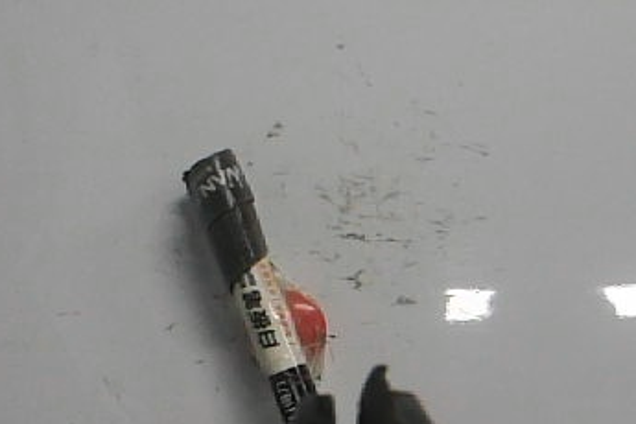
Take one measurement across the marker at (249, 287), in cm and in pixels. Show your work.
Real span ≈ 1.7 cm
Edges: (233, 294), (279, 276)
Apparent span = √((279 − 233)² + (294 − 276)²) = 49 px
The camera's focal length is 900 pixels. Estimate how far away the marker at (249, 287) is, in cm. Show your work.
Distance from the camera = focal length × real span ÷ apparent span = 900 × 1.7 ÷ 49 = 31.2 cm
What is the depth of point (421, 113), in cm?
34.3
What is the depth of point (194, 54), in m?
0.35
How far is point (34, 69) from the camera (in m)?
0.35
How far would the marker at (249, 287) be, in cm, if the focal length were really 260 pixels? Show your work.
Distance from the camera = focal length × real span ÷ apparent span = 260 × 1.7 ÷ 49 = 9.0 cm
